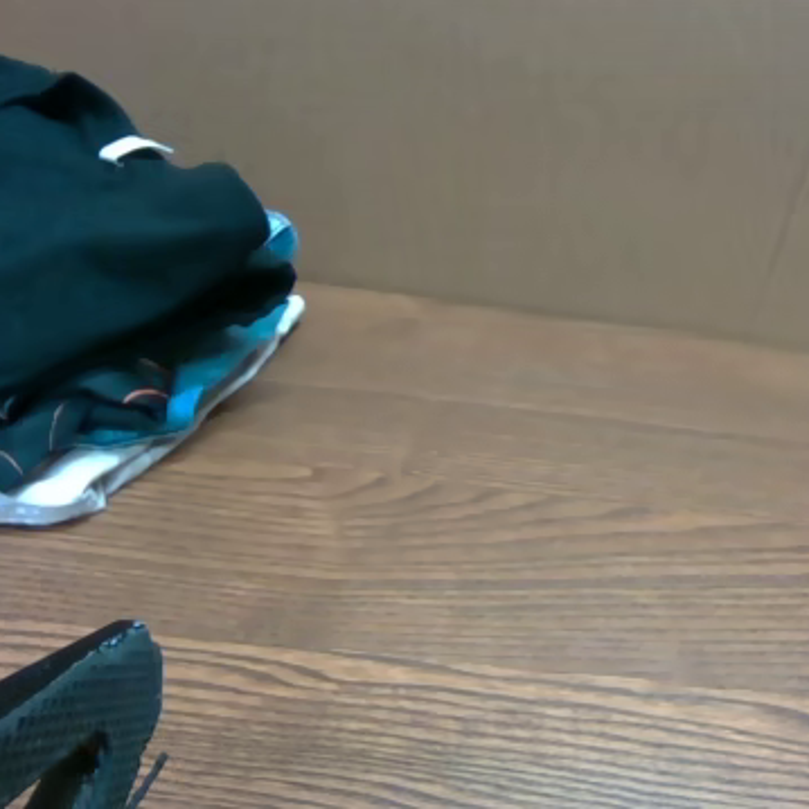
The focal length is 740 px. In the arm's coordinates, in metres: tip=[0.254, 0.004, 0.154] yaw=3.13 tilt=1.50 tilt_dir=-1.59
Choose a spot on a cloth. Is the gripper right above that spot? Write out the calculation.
Cloth: pixel (30, 267)
Going straight down, the gripper lands: below the picture
Gap right in the picture ≈ -0.196 m
Gap up in the picture ≈ 0.227 m
Picture right, in the arm's axes = (cos(yaw), sin(yaw)) = (cos(3.13), sin(3.13)) = (-1.000, 0.012)
Picture up, in the arm's axes = (-sin(yaw), cos(yaw)) = (-0.012, -1.000)
Move = gap right × picture right + gap up × picture up = -0.196 × (-1.000, 0.012) + 0.227 × (-0.012, -1.000) = (0.193, -0.229) m
Target = tip + move = (0.254, 0.004) + (0.193, -0.229) = (0.447, -0.225) m
Distance to move = √(0.193² + (-0.229)²) = 0.299 m
Lined up (within 0.02 m)? 0.299 ≥ 0.02, so no
